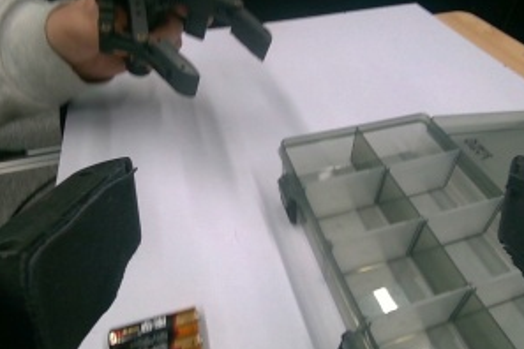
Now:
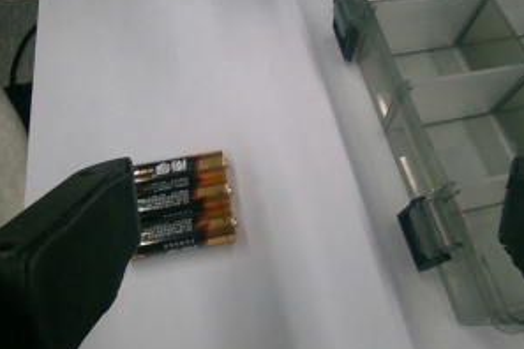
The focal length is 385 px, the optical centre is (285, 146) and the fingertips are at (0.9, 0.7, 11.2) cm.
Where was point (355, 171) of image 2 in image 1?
[303, 314]
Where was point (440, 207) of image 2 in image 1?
[361, 338]
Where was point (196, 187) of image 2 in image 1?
[174, 340]
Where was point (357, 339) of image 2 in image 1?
out of view
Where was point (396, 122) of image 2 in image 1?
[329, 272]
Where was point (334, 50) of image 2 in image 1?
[283, 216]
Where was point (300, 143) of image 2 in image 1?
[258, 294]
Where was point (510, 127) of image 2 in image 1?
[423, 266]
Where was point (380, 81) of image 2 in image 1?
[315, 240]
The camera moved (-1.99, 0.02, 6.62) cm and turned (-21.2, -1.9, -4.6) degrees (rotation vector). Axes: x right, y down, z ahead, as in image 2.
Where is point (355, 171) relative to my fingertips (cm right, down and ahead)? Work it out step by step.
In image 1: (303, 314)
Lens distortion: small
Without the rotation = (303, 314) rotated by (21.2, 1.9, 4.6) degrees = (307, 164)
Parallax in x = 307 − 355 = -48 px
Pixels from centre = 307 − 285 = 22 px
Depth = (focal length × move right − pixels from centre × move ahead) / parallax = (385 × (-1.99) − 22 × 6.62) / (-48) = (-766.15 − 145.64) / (-48) = -911.79 / (-48) = 19.0 cm
Right of the camera = (x − centre x) × depth / focal length = (355 − 285) × 19.0 / 385 = 3.5 cm
Down from the camera = (y − centre y) × depth / focal length = (171 − 146) × 19.0 / 385 = 1.2 cm
Offset = (right, down, depth) − fingertips = (3.5, 1.2, 19.0) − (0.9, 0.7, 11.2) = (2.6, 0.5, 7.8) cm
Would closing now pinch that exact spot? no
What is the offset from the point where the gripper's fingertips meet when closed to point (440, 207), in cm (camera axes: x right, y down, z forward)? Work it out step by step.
In image 1: (361, 338)
Lens distortion: small
Without the rotation = (361, 338) rotated by (21.2, 1.9, 4.6) degrees = (357, 188)
Parallax in x = 357 − 440 = -83 px
Pixels from centre = 357 − 285 = 72 px
Depth = (focal length × move right − pixels from centre × move ahead) / parallax = (385 × (-1.99) − 72 × 6.62) / (-83) = (-766.15 − 476.64) / (-83) = -1242.79 / (-83) = 15.0 cm
Right of the camera = (x − centre x) × depth / focal length = (440 − 285) × 15.0 / 385 = 6.0 cm
Down from the camera = (y − centre y) × depth / focal length = (207 − 146) × 15.0 / 385 = 2.4 cm
Offset = (right, down, depth) − fingertips = (6.0, 2.4, 15.0) − (0.9, 0.7, 11.2) = (5.1, 1.7, 3.8) cm
Would closing now pinch that exact spot? no
